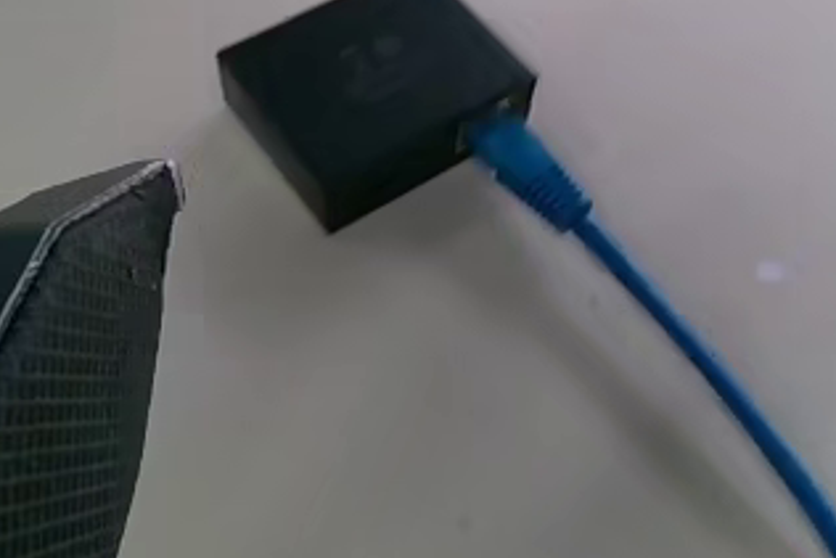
Depth of the small black box at x=361, y=91 from the viewer?
Looks like 21.2 cm.
Let me know whether the small black box at x=361, y=91 exceeds 3 cm in width. Answer yes or no.
Yes
